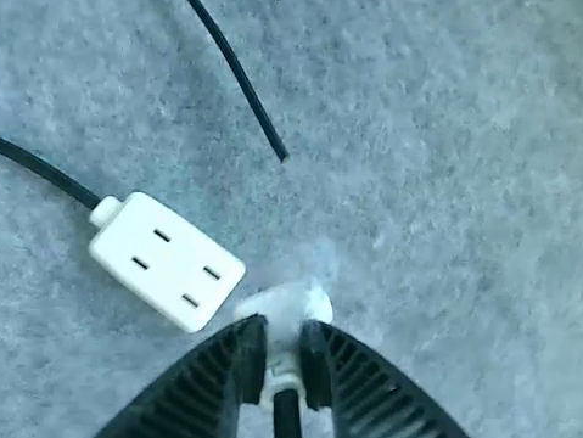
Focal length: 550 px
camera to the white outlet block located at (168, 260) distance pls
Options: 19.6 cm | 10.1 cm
19.6 cm
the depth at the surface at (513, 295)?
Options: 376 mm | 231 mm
231 mm
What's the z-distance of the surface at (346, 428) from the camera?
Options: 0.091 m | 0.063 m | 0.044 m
0.091 m
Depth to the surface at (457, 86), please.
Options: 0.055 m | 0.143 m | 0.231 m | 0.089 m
0.231 m
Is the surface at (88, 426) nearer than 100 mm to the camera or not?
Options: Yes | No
No
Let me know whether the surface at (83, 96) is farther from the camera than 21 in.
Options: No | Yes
No
